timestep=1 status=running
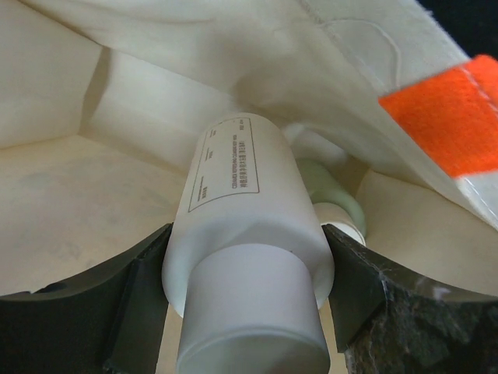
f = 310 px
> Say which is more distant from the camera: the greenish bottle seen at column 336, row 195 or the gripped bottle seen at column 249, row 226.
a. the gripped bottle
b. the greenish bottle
b. the greenish bottle
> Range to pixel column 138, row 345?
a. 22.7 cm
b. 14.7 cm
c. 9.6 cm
c. 9.6 cm
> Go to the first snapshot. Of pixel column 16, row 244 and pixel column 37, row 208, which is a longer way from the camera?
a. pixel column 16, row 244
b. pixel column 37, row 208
b. pixel column 37, row 208
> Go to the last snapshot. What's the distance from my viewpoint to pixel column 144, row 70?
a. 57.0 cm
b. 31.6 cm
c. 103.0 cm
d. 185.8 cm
b. 31.6 cm
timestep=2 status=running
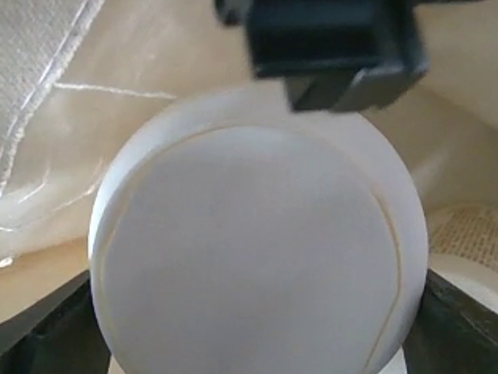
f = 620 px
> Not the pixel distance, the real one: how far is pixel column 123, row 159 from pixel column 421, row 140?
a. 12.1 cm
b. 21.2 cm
b. 21.2 cm
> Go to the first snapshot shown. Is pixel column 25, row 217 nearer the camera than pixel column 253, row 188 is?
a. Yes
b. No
b. No
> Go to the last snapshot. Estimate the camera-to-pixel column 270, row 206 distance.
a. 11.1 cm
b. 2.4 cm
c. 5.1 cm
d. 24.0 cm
a. 11.1 cm
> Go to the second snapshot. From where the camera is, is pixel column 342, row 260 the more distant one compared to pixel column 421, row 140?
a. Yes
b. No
b. No
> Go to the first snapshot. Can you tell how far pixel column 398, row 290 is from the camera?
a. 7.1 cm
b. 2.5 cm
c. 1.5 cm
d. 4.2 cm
a. 7.1 cm
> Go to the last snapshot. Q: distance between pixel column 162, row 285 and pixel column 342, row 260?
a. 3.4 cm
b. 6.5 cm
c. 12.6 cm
a. 3.4 cm
